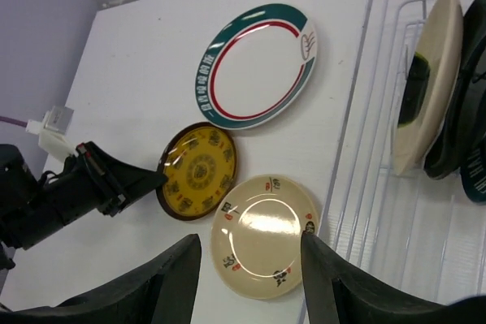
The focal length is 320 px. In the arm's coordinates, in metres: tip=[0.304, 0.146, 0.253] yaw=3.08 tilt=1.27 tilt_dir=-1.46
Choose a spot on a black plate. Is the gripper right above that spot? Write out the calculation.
Black plate: pixel (475, 81)
Where the gripper would land: (363, 279)
Gap right in the image ≈ 0.117 m
Gap up in the image ≈ 0.109 m
Image right, in the arm's axes = (cos(yaw), sin(yaw)) = (cos(3.08), sin(3.08)) = (-0.998, 0.062)
Image up, in the arm's axes = (-sin(yaw), cos(yaw)) = (-0.062, -0.998)
Move = gap right * image right + gap up * image up = 0.117 * (-0.998, 0.062) + 0.109 * (-0.062, -0.998) = (-0.124, -0.102) m
Goal = tip + move = (0.304, 0.146) + (-0.124, -0.102) = (0.180, 0.044) m
Distance to move = sqrt((-0.124)^2 + (-0.102)^2) = 0.161 m
Lined up (within 0.02 m)? 0.161 >= 0.02, so no
